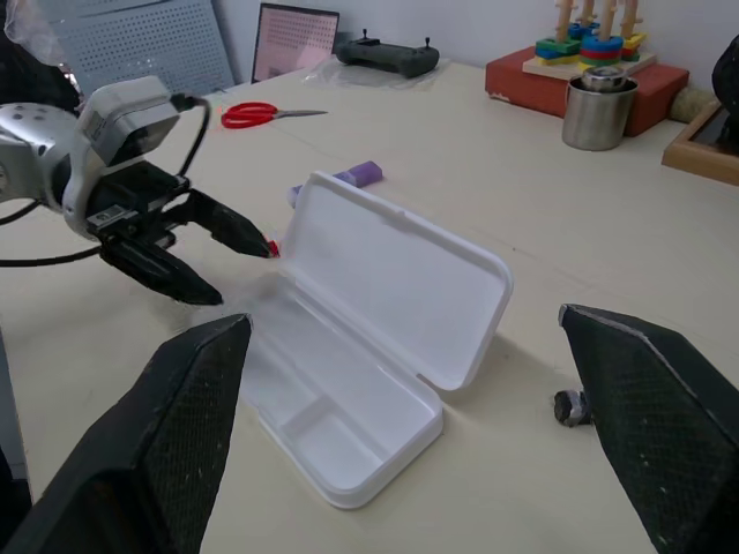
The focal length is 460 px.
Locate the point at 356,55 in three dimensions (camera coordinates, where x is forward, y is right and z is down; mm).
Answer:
(869, -15, -424)

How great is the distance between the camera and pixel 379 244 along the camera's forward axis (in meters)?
0.33

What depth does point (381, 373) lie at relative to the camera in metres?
0.32

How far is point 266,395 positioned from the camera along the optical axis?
0.31 m

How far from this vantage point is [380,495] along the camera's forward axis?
0.25 metres

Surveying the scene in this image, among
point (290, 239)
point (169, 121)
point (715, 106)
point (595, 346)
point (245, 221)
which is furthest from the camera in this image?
point (715, 106)

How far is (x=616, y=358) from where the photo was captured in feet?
0.27

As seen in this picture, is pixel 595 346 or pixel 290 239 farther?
pixel 290 239

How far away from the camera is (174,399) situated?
0.07 m

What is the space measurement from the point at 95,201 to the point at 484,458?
0.909ft

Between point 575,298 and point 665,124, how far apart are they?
0.37 m

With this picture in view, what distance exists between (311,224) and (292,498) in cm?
21.3

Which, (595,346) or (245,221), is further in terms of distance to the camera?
(245,221)

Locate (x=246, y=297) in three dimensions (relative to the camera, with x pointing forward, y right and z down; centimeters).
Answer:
(38.7, -10.0, 1.7)

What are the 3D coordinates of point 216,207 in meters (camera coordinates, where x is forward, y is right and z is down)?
(0.324, -0.105, -0.050)

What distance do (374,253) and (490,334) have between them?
10.7cm

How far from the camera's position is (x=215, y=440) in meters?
0.08

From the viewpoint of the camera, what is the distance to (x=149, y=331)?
0.37 meters

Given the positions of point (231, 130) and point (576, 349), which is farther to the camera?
point (231, 130)

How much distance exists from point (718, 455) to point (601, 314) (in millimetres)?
35

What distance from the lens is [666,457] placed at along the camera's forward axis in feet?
0.22

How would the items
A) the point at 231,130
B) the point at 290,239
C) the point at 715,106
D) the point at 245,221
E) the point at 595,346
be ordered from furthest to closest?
the point at 231,130 > the point at 715,106 > the point at 290,239 > the point at 245,221 > the point at 595,346

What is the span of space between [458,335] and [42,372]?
1.040 ft
